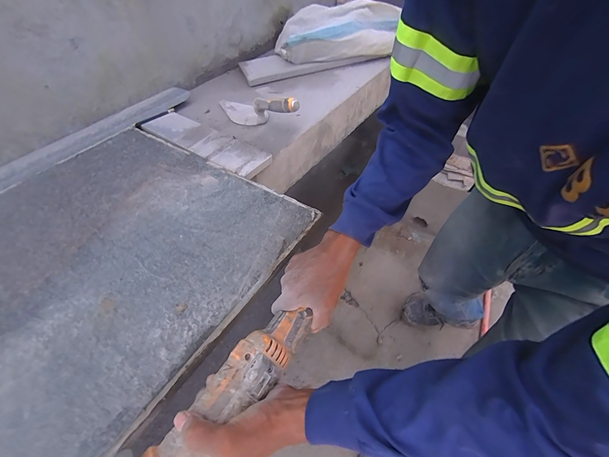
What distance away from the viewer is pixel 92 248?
1.493 feet

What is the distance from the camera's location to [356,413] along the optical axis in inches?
10.07

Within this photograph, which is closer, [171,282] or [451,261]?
[171,282]

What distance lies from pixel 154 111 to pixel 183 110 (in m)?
0.076

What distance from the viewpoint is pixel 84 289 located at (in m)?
0.405

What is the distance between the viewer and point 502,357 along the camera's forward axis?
0.255m

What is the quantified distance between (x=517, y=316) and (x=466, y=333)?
762 millimetres

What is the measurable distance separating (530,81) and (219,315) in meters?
0.398

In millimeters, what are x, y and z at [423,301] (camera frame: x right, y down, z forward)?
(484, 294, 1117)

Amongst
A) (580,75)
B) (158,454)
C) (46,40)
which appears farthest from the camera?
(46,40)

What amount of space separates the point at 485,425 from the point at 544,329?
255mm

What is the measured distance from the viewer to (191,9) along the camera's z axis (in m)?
0.835

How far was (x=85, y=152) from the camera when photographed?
643 mm

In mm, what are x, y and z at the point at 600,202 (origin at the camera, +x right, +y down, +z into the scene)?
(208, -18, 193)

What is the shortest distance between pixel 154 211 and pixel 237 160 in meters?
0.203

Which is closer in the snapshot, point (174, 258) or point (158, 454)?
point (158, 454)

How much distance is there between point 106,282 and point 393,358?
0.987 m

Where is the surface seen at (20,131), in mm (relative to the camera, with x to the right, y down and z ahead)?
(-638, -218, 617)

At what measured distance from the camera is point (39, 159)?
24.55 inches

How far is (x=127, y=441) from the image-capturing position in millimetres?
286

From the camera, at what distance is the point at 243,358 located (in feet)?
1.039

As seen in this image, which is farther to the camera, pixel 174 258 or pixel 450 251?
pixel 450 251

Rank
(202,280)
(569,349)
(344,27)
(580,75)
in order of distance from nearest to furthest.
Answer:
(580,75) < (569,349) < (202,280) < (344,27)
